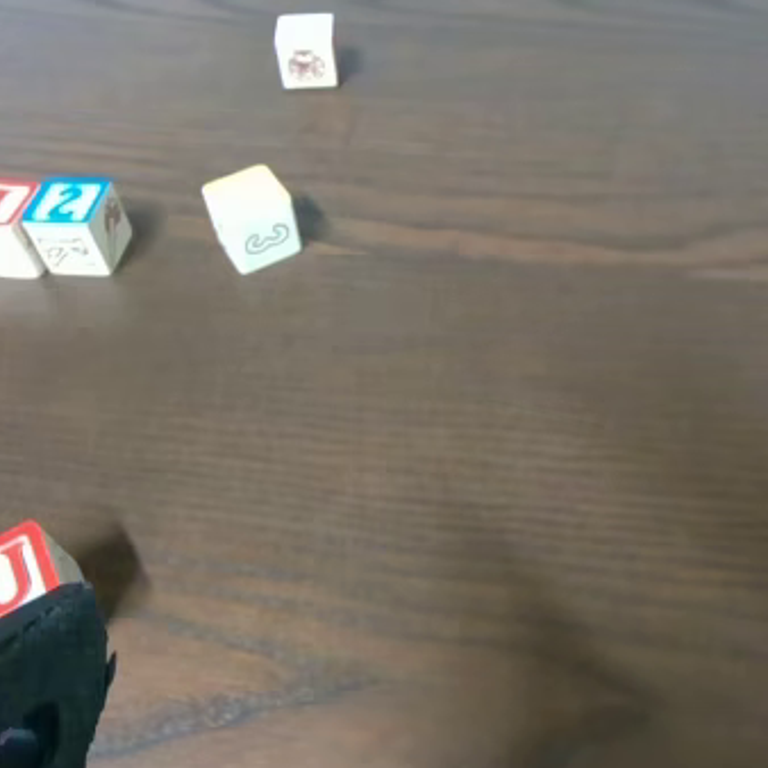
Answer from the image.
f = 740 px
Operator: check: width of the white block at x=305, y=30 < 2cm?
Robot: no
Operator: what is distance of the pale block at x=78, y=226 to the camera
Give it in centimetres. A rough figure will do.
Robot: 30cm
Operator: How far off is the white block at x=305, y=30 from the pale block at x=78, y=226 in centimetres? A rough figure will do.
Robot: 18cm
